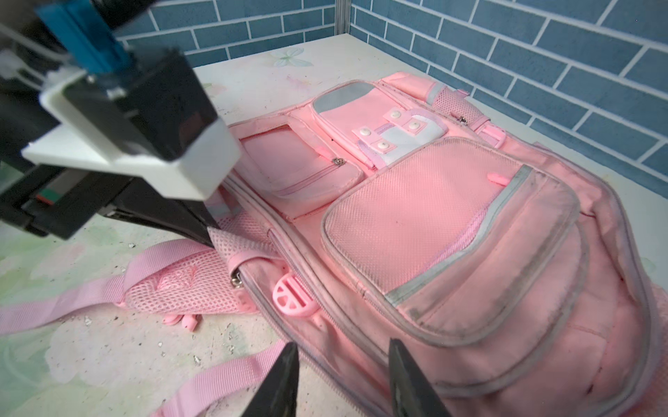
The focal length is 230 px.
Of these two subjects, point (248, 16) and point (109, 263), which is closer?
point (109, 263)

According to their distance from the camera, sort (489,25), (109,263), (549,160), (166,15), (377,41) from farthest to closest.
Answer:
1. (377,41)
2. (166,15)
3. (489,25)
4. (549,160)
5. (109,263)

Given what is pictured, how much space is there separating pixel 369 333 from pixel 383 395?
0.031m

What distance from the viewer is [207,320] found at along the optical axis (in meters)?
0.209

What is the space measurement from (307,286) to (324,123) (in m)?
0.216

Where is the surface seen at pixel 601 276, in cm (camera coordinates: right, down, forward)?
(22.6, 4.6, 20.2)

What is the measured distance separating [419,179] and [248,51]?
60.4cm

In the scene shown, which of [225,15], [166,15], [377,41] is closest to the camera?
[166,15]

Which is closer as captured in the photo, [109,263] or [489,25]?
[109,263]

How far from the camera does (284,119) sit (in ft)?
1.058

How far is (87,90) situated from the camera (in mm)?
68

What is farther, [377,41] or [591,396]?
[377,41]

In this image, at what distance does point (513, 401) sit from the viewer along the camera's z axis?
149 mm

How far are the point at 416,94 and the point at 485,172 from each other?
0.176 meters

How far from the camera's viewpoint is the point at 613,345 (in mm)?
167

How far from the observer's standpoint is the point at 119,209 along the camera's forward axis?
4.76 inches

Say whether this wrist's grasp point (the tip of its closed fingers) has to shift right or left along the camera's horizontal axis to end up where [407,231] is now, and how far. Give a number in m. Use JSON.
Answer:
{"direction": "right", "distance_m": 0.058}

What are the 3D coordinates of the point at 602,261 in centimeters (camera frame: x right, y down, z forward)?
(23.9, 3.6, 21.3)

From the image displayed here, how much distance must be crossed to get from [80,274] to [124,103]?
264mm

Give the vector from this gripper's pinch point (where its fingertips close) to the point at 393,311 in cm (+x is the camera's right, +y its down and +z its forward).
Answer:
(3.7, 0.8, 6.4)

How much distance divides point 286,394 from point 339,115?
0.986 ft

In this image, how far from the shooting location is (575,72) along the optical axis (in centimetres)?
36.9

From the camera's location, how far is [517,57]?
0.418 metres

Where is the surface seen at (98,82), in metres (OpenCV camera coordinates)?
(-0.070, -0.037, 0.068)

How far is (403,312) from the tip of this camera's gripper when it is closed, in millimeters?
78

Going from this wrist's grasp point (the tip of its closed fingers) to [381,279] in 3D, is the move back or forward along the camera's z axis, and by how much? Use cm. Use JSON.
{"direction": "forward", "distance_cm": 7.6}

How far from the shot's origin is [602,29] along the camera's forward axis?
0.330 metres
